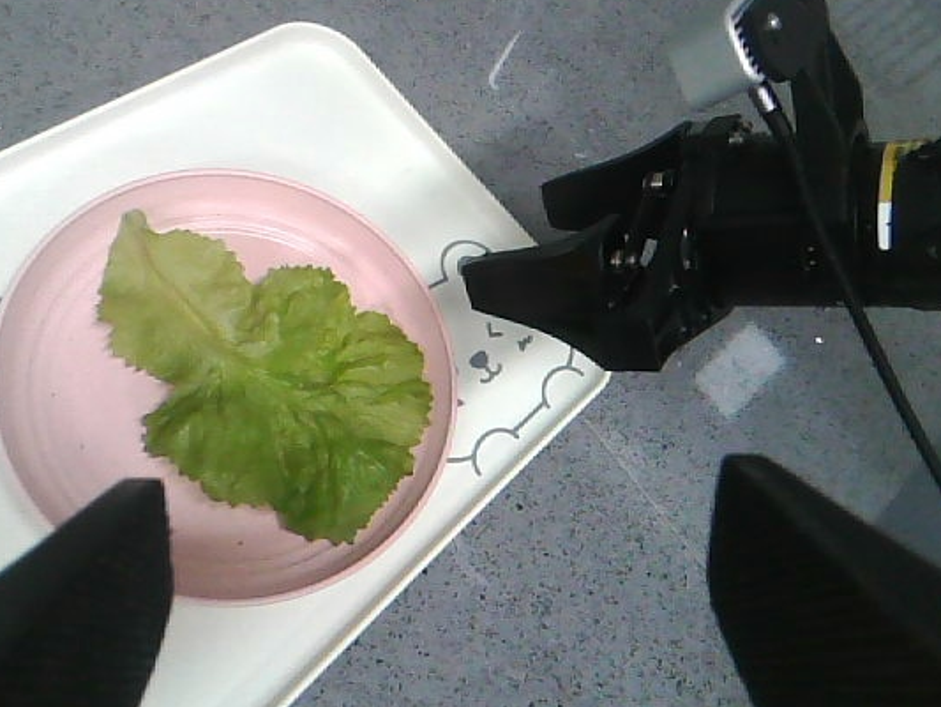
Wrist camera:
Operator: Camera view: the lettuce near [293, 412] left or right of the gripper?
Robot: Left.
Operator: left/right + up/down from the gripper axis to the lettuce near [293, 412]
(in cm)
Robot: Left by 5.8 cm; down by 11.1 cm.
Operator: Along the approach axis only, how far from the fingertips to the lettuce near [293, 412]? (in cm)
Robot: 23.4 cm.
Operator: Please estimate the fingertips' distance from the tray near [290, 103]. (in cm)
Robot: 37.7 cm.
